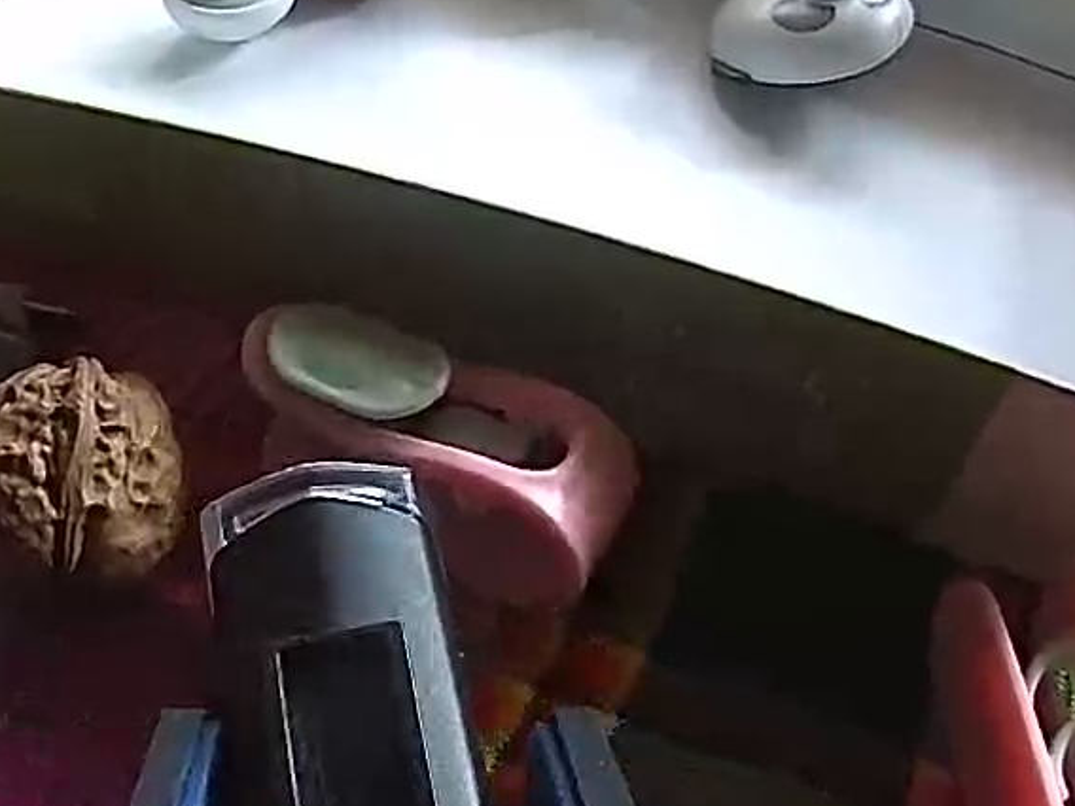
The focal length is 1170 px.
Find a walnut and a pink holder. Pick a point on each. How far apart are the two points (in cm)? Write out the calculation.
Walnut: pixel (72, 453), depth ≈ 12.9 cm
Pink holder: pixel (515, 528), depth ≈ 13.0 cm
Difference in the image plane ≈ 5.1 cm
Depth difference = 13.0 - 12.9 = 0.1 cm
Straight-line distance = √(difference in the image plane² + depth difference²) = √(5.1² + 0.1²) = 5.1 cm
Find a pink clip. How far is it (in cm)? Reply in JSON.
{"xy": [1060, 752], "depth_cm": 11.3}
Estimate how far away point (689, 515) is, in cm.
15.0
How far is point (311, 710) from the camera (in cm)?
11.2
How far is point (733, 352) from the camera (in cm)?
13.5
